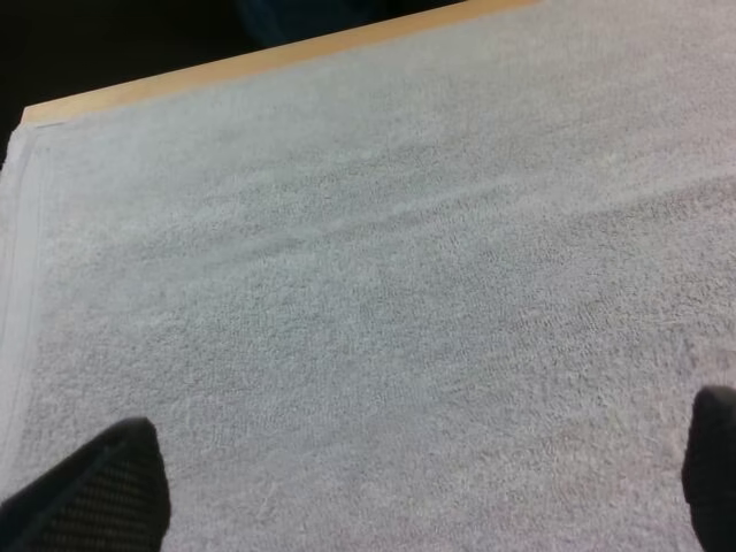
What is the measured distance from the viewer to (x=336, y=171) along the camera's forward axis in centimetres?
52.1

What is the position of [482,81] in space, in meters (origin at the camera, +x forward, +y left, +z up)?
(0.568, -0.080, 0.168)

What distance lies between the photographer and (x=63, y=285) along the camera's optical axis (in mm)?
486

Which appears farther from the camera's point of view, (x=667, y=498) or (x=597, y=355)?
(x=597, y=355)

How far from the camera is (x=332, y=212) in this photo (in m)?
0.49

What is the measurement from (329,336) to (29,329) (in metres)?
0.21

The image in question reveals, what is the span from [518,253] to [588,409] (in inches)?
4.61

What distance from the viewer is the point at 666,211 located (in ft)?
1.42

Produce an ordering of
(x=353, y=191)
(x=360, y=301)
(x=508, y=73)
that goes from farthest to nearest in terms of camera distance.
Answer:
1. (x=508, y=73)
2. (x=353, y=191)
3. (x=360, y=301)

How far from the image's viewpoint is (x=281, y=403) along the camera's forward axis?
0.39 metres

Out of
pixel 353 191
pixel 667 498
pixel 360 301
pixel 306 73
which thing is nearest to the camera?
pixel 667 498

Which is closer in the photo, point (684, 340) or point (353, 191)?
point (684, 340)

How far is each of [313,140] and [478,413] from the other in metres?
0.29

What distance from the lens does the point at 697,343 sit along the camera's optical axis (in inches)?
14.29

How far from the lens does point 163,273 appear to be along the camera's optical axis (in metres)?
0.48

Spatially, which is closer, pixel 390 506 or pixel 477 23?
pixel 390 506

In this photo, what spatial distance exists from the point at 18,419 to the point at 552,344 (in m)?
0.31

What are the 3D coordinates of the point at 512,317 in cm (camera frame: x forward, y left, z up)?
(39.6, -7.3, -1.7)

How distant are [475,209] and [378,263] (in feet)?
0.25

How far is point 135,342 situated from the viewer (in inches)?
17.18

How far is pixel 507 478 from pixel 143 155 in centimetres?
40.9

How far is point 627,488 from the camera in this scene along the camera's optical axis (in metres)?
0.32

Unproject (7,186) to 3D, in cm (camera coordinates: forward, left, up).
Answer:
(57.7, 30.7, 8.3)
